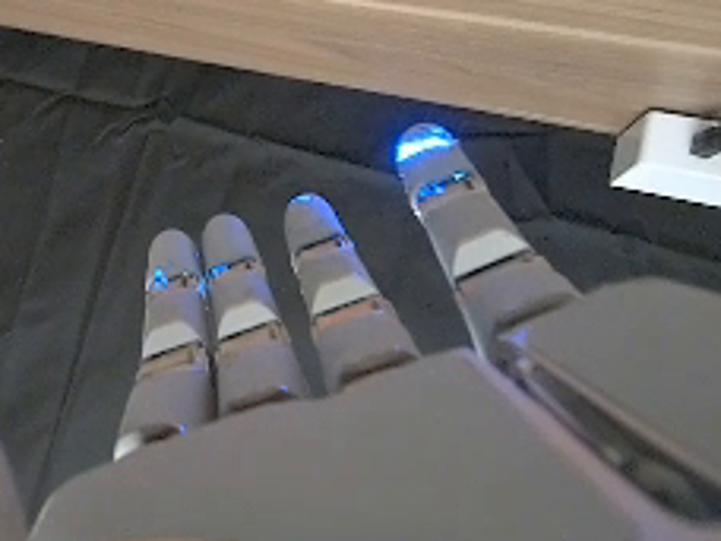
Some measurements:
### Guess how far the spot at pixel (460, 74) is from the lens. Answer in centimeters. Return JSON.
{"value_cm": 68.6}

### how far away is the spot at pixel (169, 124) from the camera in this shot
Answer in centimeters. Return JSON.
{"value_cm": 78.4}

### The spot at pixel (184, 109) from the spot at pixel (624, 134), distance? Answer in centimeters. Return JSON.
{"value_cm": 42.0}

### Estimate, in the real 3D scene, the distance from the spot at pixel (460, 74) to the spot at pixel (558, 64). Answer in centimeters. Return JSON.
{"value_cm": 7.8}

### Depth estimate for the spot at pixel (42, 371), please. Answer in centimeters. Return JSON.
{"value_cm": 74.4}

